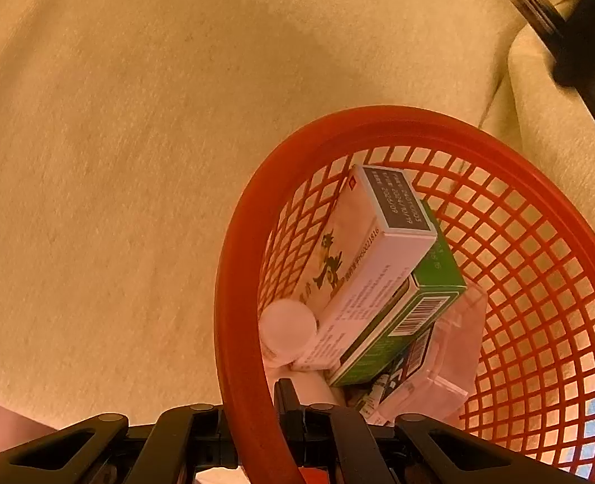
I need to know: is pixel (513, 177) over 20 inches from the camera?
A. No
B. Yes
A.

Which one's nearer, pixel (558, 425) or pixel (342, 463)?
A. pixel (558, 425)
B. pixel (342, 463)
B.

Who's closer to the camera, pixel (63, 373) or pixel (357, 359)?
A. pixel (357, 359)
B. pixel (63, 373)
A.

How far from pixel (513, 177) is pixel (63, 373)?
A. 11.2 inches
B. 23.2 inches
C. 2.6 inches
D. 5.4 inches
A.

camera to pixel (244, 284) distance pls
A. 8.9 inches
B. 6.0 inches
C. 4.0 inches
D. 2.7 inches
C.

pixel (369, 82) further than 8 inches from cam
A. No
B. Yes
B.

